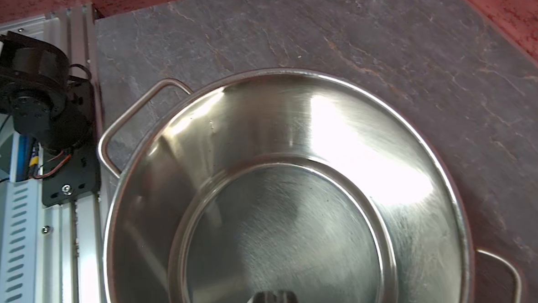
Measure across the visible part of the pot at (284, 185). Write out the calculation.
Actual size ≈ 25.5 cm
Edges: (105, 242), (471, 242)
Size in the image = 471 - 105 = 366 px
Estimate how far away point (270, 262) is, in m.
0.365
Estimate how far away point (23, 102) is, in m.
0.340
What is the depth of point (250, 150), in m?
0.401
